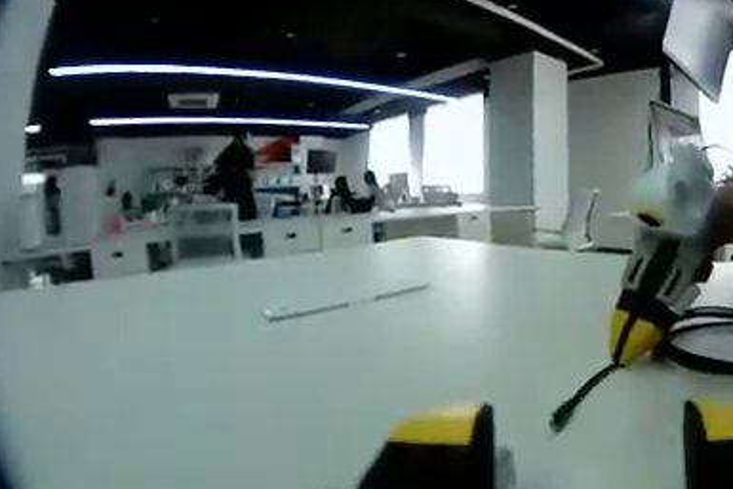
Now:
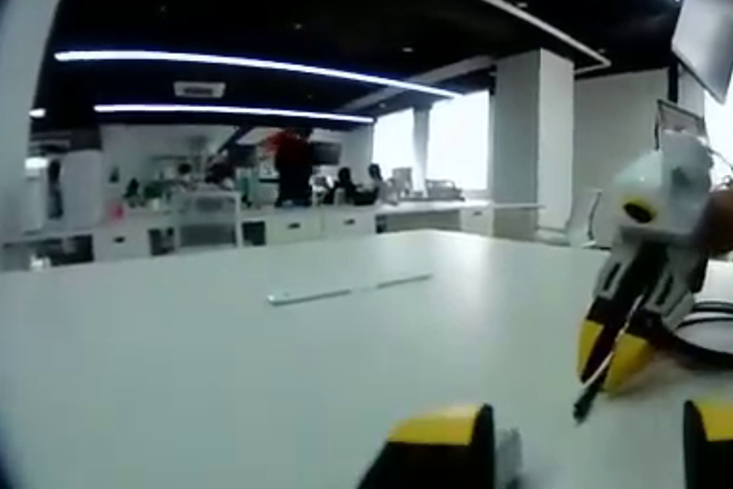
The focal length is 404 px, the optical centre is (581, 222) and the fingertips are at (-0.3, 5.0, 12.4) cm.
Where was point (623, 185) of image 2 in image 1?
[635, 195]
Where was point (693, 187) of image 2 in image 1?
[695, 197]
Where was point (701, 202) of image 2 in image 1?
[703, 208]
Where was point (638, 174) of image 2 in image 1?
[647, 184]
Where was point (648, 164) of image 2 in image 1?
[656, 175]
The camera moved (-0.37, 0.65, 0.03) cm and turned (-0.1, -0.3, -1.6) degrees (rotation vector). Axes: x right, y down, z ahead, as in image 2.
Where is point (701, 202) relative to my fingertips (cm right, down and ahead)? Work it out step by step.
Match in image 1: (703, 208)
Lens distortion: small
With the camera's turn undone = (703, 208) rotated by (0.1, 0.3, 1.6) degrees = (706, 211)
Shift in y = 211 − 202 = 9 px, too small to triangulate
Depth ≈ 29.6 cm
Right of the camera ≈ 9.1 cm
Down from the camera ≈ -1.5 cm
Offset = (right, down, depth) − fingertips = (9.1, -1.5, 29.6) − (-0.3, 5.0, 12.4) = (9.4, -6.5, 17.2) cm
Is that point where the fingertips would close? no
